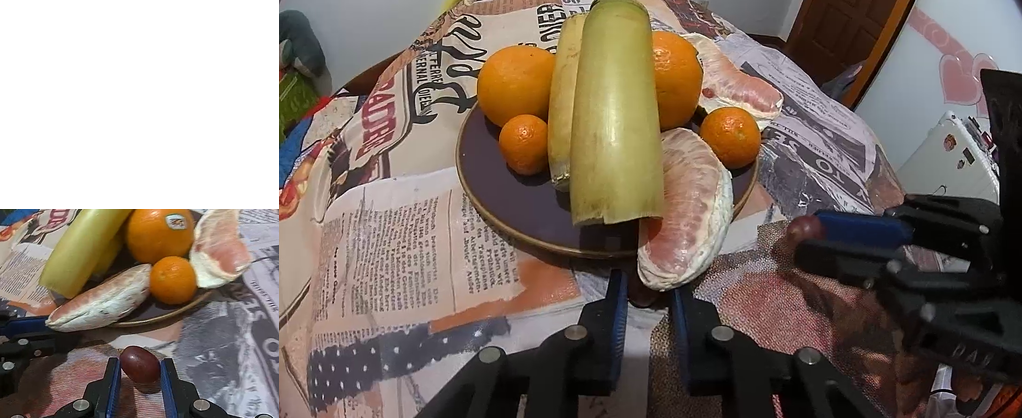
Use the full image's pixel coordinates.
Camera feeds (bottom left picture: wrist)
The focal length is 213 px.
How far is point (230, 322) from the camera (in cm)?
14.8
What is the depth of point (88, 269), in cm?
15.9
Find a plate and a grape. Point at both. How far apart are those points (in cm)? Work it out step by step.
Plate: pixel (172, 311), depth ≈ 15.3 cm
Grape: pixel (140, 363), depth ≈ 11.9 cm
Difference in the image plane ≈ 3.8 cm
Depth difference = 15.3 - 11.9 = 3.4 cm
Straight-line distance = √(difference in the image plane² + depth difference²) = √(3.8² + 3.4²) = 5.1 cm
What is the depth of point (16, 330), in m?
0.151
